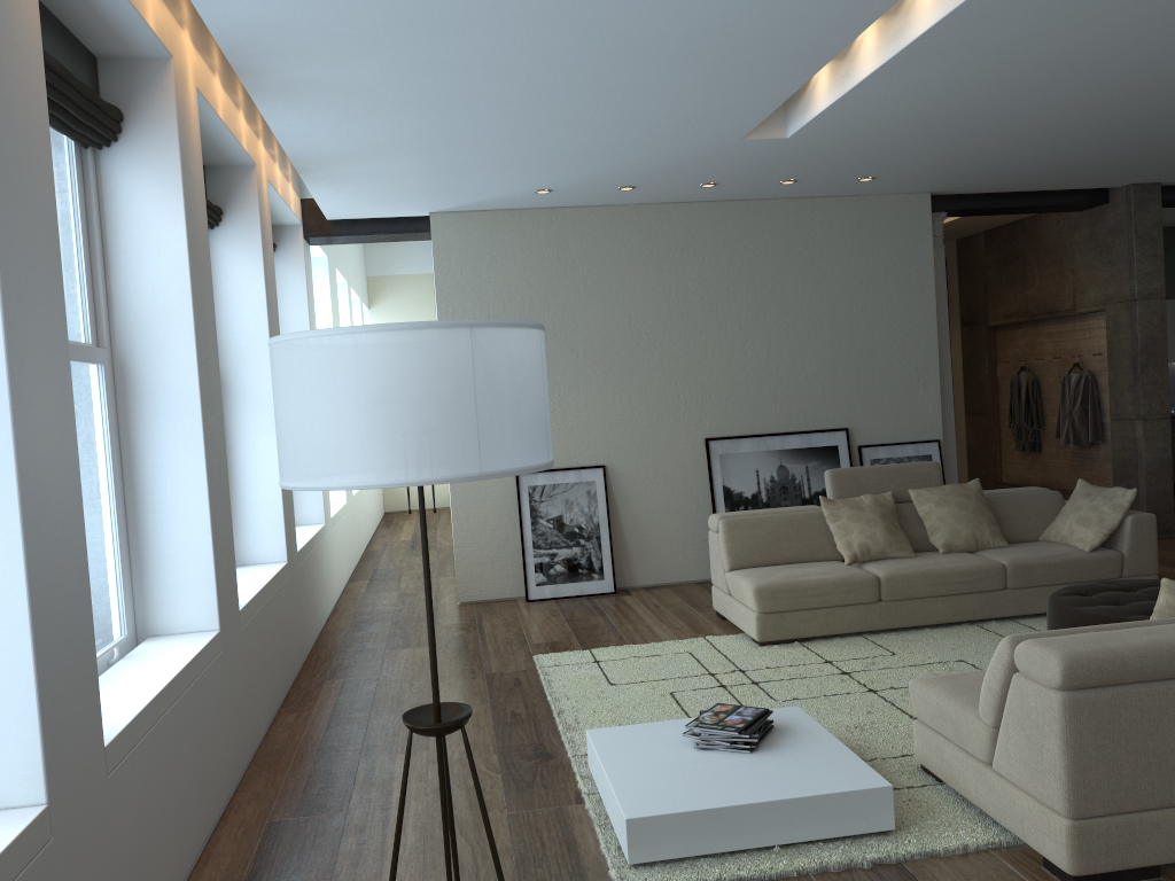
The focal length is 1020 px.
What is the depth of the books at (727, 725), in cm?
392.5
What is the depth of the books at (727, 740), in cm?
392.6
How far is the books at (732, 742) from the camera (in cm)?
391.6
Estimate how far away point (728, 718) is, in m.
3.92
